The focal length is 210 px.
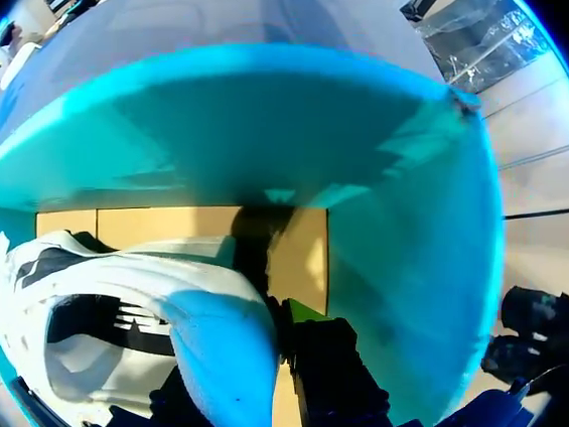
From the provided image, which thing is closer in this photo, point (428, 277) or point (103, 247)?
point (428, 277)

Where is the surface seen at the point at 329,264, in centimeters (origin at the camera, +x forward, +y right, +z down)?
(16.1, 3.6, 3.9)

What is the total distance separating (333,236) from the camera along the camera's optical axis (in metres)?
0.154

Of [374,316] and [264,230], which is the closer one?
[374,316]

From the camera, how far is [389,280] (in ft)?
0.264

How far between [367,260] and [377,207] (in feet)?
0.093

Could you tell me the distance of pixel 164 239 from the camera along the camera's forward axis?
0.151 m

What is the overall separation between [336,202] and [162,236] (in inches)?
5.39

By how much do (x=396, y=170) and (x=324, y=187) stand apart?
0.041 meters

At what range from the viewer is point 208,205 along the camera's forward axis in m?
0.156

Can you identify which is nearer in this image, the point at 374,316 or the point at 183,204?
the point at 374,316

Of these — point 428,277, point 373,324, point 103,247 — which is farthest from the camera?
point 103,247

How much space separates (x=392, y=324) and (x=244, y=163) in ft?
0.291

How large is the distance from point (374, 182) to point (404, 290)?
5.0 cm

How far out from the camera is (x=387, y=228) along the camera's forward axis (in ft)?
0.278

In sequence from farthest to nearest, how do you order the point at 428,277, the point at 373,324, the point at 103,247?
the point at 103,247 → the point at 373,324 → the point at 428,277

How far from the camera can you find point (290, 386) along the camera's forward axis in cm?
14.9

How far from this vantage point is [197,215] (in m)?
0.157

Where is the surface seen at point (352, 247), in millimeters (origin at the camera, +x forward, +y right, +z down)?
(120, 41, 20)

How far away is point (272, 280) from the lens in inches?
6.22

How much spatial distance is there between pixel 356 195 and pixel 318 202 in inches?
1.40

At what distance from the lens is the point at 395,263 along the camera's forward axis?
0.253ft

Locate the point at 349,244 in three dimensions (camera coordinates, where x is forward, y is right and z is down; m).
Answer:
(0.125, 0.040, 0.018)
